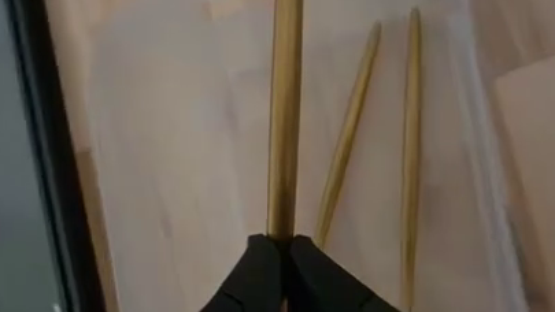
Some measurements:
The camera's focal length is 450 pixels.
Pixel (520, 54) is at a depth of 17.7 cm.
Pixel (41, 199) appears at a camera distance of 28.4 cm.
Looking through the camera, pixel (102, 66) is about 27.9 cm away.
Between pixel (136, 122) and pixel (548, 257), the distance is 21.7 cm.
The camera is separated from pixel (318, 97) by 21.2 cm.
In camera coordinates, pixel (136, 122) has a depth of 26.4 cm.
